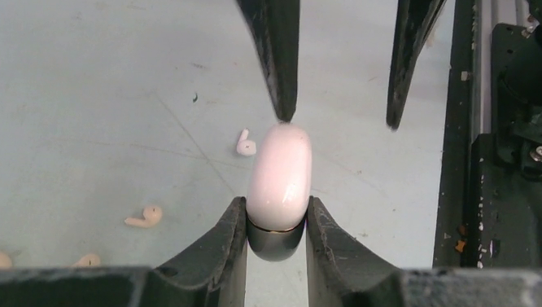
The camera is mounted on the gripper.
what is distance of the white charging case near (x=281, y=177) to the camera
No need to be exact.
around 0.12 meters
Along the viewing direction, how far away is the spot at pixel (x=379, y=147)? No need to be exact.
around 0.33 meters
What's the depth of the spot at pixel (x=230, y=185) in this frame? No need to be exact.
around 0.31 meters
Estimate the distance between the camera and the spot at pixel (x=324, y=19). No need to be exact.
around 0.43 meters
Checking: how far is the white charging case near (x=281, y=177) from the spot at pixel (x=182, y=56)? No need to be exact.
around 0.32 meters
Give me the depth of the spot at pixel (x=372, y=195). No need to be exact.
around 0.30 meters
What's the z-distance of the spot at pixel (x=478, y=66) from the camera? No need to be exact.
around 0.38 meters
